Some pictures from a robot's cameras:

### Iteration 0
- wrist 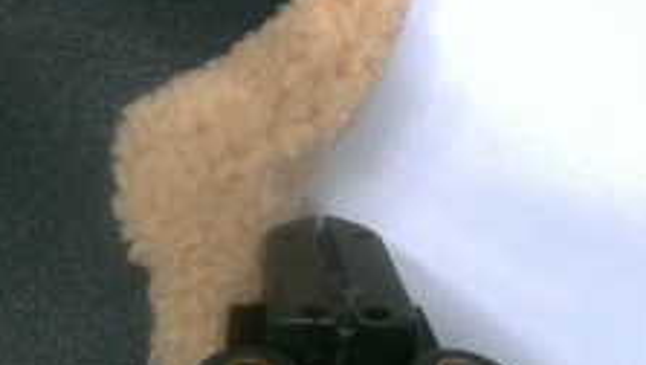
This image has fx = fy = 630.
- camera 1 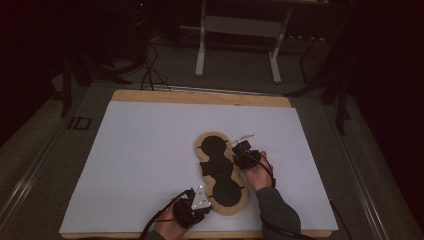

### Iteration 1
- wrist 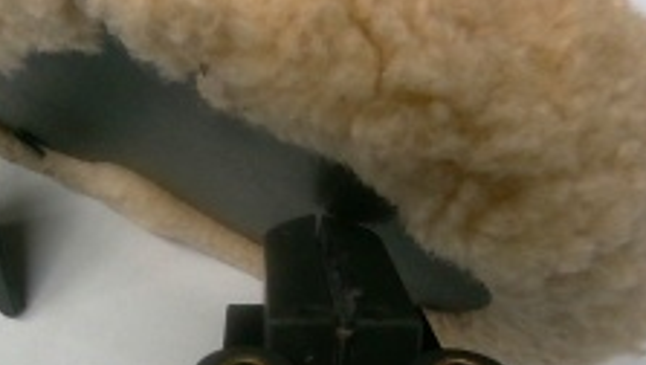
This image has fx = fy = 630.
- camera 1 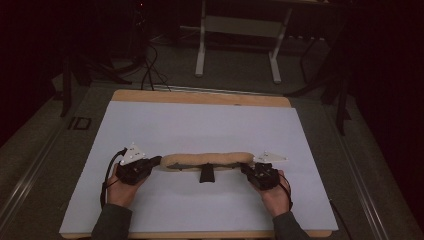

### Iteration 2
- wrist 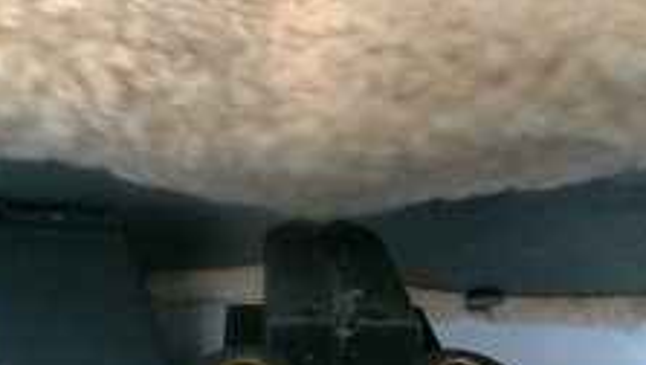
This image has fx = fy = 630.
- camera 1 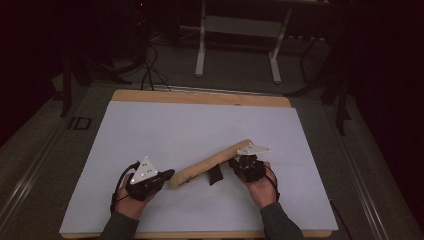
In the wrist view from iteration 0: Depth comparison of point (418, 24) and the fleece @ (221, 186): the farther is point (418, 24).
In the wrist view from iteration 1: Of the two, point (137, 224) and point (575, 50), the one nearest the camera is point (575, 50).
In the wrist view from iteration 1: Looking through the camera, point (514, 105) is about 6.1 centimeters away.
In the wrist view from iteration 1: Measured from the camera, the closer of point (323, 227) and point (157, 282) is point (323, 227).
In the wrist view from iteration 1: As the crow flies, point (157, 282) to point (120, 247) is 1.7 centimeters.
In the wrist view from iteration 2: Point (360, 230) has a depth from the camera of 10.1 centimeters.
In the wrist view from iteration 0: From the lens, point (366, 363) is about 7.6 centimeters away.
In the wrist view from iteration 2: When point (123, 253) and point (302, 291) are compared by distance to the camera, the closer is point (302, 291).
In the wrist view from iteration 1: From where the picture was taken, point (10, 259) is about 17.5 centimeters away.
